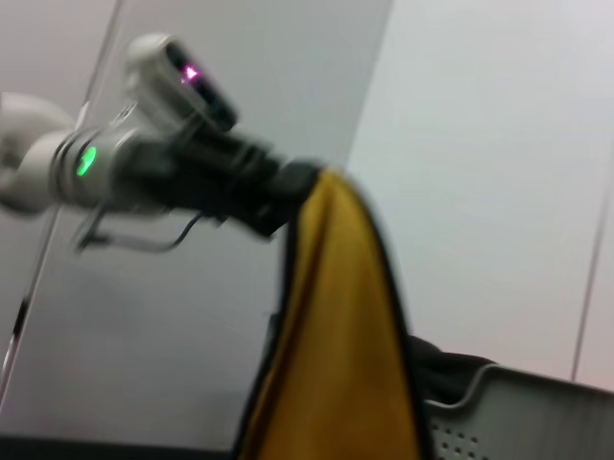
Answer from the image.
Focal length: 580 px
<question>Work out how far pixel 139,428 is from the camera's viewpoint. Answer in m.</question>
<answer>0.703 m.</answer>
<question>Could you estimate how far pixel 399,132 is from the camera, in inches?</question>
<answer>33.0 in.</answer>
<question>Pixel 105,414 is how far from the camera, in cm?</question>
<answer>67.5 cm.</answer>
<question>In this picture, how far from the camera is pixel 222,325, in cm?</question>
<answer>77.3 cm.</answer>
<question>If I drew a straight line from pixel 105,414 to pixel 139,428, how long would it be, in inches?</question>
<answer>2.0 in.</answer>
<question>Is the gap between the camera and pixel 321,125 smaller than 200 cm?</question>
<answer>Yep.</answer>
